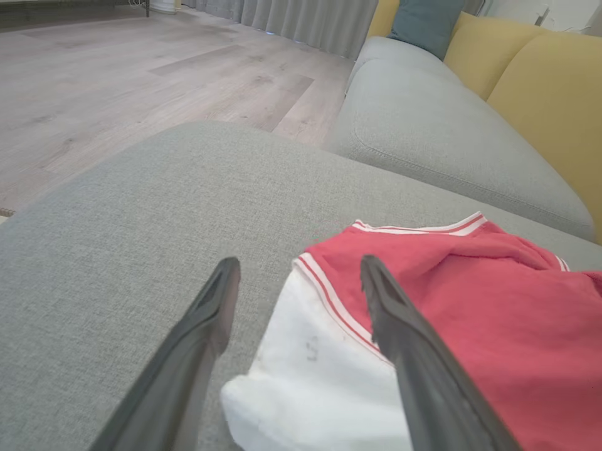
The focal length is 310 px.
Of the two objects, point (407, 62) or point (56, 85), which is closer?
point (56, 85)

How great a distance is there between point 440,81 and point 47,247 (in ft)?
4.516

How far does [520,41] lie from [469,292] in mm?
1652

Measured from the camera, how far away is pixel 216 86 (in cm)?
161.7

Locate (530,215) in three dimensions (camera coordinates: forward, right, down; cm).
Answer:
(58.2, 44.0, -2.0)

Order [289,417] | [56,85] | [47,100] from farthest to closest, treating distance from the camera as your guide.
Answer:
1. [56,85]
2. [47,100]
3. [289,417]

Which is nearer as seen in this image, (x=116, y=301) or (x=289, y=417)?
(x=289, y=417)

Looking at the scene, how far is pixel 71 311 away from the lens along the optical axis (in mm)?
171

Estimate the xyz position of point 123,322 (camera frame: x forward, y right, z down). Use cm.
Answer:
(17.2, -10.3, 5.6)

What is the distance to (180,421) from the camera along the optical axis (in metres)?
0.057

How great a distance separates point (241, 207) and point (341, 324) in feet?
0.468

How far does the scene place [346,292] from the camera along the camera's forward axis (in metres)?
0.204

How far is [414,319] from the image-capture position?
0.076 m

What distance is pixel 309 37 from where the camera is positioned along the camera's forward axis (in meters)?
3.351

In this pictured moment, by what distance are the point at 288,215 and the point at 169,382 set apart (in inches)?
8.77

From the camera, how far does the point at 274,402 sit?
0.150m

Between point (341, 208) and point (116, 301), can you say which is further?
point (341, 208)

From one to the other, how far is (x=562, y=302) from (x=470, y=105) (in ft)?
3.219

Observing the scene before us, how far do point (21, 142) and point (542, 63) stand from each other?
171.9 centimetres

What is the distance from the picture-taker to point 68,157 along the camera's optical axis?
860mm

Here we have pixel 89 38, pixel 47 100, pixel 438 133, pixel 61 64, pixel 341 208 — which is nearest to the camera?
pixel 341 208

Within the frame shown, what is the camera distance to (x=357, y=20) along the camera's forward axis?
10.475ft

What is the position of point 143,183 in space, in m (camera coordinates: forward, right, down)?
(0.279, -0.144, -0.038)
